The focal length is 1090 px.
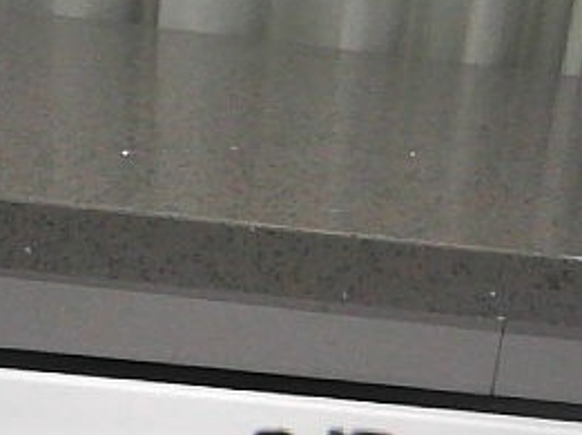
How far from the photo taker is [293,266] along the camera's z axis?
573 mm

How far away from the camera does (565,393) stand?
60.2 centimetres

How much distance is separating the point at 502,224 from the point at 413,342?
0.277 feet

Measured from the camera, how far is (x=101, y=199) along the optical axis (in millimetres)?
579

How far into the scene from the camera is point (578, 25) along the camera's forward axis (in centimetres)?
114.8

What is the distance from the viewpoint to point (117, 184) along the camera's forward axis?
24.08 inches

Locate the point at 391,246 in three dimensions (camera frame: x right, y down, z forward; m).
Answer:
(0.052, 0.015, 0.566)

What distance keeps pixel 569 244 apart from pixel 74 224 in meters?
0.263

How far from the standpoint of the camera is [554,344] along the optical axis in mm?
591

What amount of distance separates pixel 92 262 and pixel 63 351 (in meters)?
0.057

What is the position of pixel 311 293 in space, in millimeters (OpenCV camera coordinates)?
(11, 40, 578)

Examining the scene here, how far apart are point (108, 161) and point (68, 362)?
12.2 centimetres

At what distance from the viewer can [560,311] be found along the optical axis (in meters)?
0.573

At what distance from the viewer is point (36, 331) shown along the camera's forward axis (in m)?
0.595

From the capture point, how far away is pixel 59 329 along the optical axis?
1.950 ft

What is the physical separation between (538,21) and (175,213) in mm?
713

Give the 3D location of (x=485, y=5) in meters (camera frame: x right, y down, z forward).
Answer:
(0.202, -0.220, 1.141)
